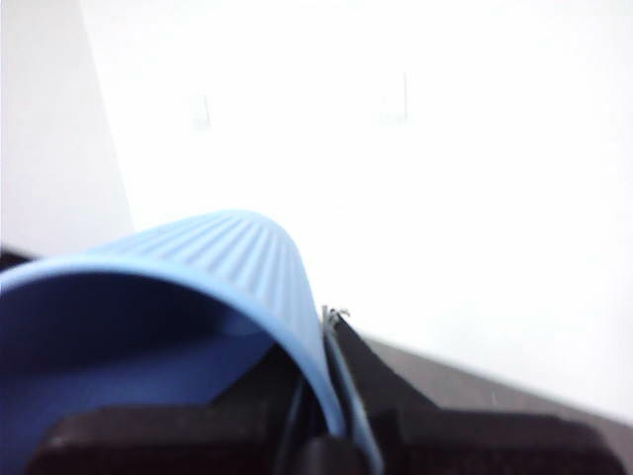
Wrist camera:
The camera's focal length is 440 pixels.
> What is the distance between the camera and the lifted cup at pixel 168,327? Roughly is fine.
184 millimeters or so.
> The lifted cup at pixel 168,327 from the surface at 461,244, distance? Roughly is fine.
Approximately 686 millimeters.
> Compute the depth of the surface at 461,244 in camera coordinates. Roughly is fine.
Around 796 millimeters.
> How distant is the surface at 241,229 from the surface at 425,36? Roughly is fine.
approx 632 millimeters
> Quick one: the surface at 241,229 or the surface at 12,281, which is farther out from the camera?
That's the surface at 241,229.
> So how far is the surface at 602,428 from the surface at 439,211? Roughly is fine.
About 454 millimeters.
